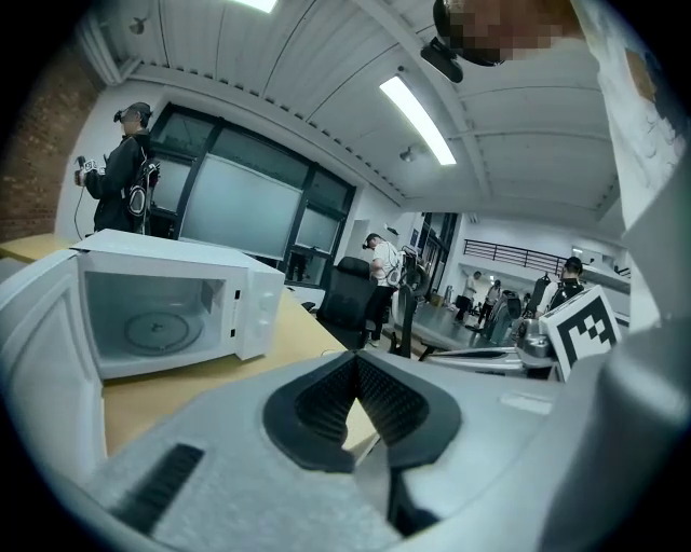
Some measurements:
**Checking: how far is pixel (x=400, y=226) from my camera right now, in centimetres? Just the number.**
373.6

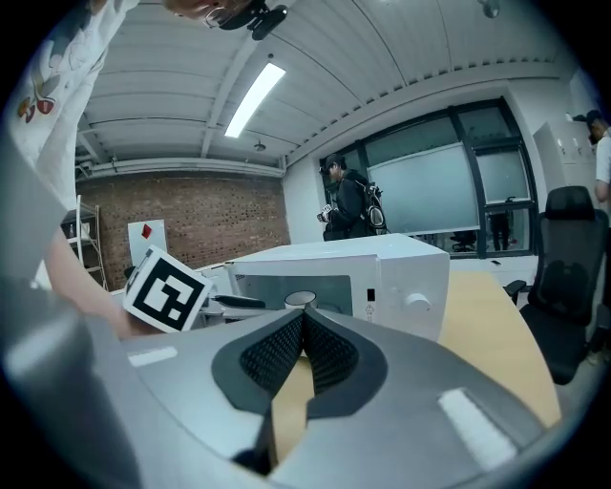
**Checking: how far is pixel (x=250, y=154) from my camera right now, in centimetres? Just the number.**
261.1

